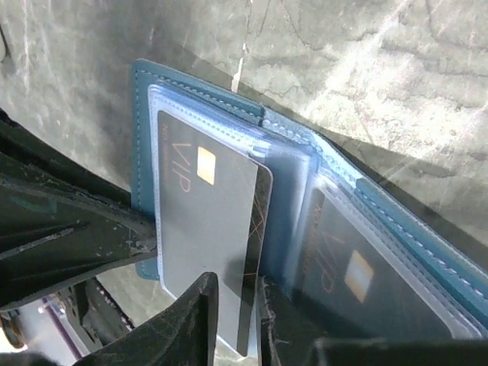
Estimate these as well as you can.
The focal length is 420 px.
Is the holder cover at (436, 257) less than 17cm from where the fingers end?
yes
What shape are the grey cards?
Rectangular with rounded corners
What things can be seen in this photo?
Two grey cards in a blue holder with clear pockets, black gripper parts, and a grey surface are in view.
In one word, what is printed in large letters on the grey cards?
VIP
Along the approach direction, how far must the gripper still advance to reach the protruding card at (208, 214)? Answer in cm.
Estimated 1.6cm.
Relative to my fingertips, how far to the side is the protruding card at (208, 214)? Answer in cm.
Looks like 1.0cm left.
